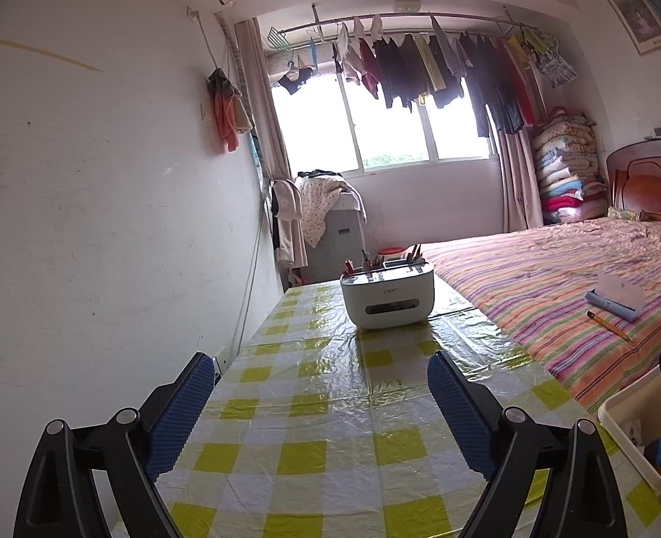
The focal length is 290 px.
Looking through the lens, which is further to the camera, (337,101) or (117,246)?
(337,101)

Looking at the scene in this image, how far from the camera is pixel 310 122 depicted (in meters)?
2.64

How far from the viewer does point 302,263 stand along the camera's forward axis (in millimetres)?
1899

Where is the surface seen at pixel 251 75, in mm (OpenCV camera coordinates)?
(-512, -1310, 1572)

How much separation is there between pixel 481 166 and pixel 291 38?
221.5 centimetres

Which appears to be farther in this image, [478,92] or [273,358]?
[478,92]

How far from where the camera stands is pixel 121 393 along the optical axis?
442mm

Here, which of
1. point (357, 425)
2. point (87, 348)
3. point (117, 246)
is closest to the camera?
point (357, 425)

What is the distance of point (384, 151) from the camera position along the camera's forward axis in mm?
2706

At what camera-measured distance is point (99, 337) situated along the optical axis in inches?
16.75

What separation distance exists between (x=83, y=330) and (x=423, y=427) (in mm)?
594

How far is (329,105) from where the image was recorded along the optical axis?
260.1 cm

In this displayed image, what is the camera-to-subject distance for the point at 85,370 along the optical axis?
0.36m

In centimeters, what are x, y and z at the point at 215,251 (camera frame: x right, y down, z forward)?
(-42.9, -6.9, 101.7)

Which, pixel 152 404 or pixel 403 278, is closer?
pixel 152 404

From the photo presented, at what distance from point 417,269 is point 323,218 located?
1656 mm

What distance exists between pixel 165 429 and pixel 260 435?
1.057ft

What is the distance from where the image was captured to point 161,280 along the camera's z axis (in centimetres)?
67.6

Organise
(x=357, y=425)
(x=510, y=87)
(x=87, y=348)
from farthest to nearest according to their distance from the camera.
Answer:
(x=510, y=87) → (x=87, y=348) → (x=357, y=425)

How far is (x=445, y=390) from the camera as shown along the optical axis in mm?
93

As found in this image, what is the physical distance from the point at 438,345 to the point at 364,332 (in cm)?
17.9

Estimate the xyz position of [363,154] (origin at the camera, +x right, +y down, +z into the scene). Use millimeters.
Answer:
(339, -1143, 2713)

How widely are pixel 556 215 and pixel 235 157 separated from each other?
2.75 metres
